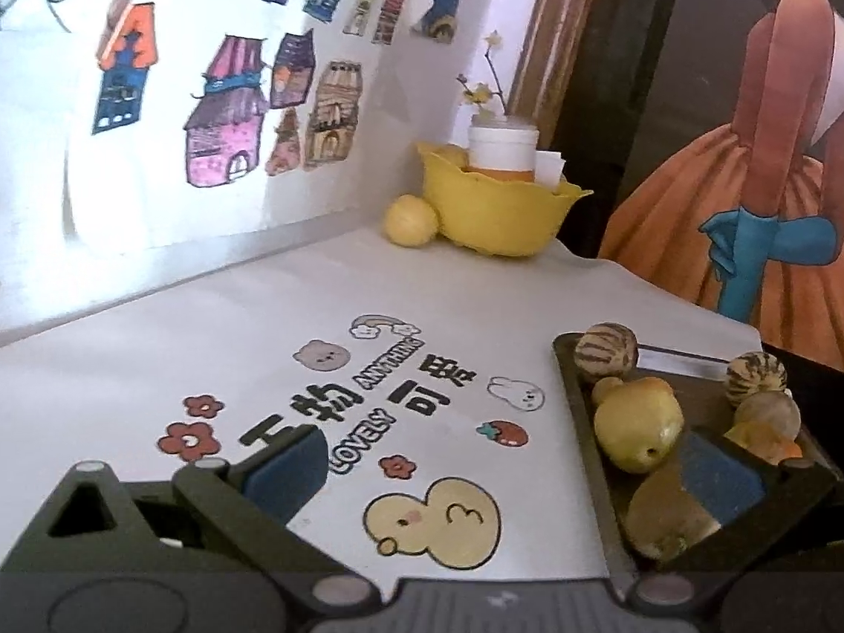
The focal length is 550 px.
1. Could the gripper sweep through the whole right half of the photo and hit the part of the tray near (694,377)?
yes
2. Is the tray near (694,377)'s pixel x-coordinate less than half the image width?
no
